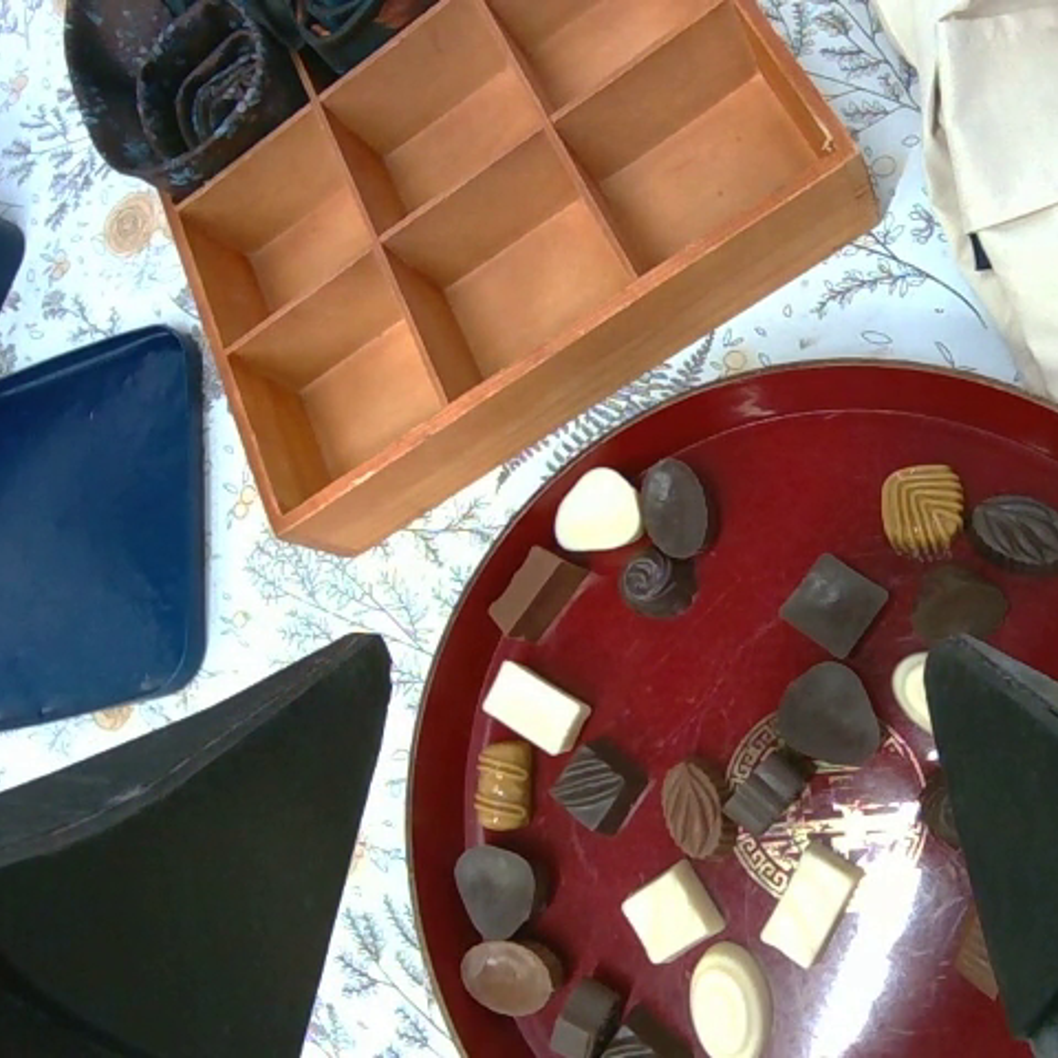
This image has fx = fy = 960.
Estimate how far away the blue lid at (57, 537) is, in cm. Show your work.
True span ≈ 18.9 cm
Edges: (57, 358), (57, 717)
Span in the image = 717 − 358 = 359 px
Distance from the camera = focal length × true span ÷ span in the image = 960 × 18.9 ÷ 359 = 50.5 cm
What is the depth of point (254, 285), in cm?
45.3
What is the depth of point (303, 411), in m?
0.431
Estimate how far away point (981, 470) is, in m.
0.323
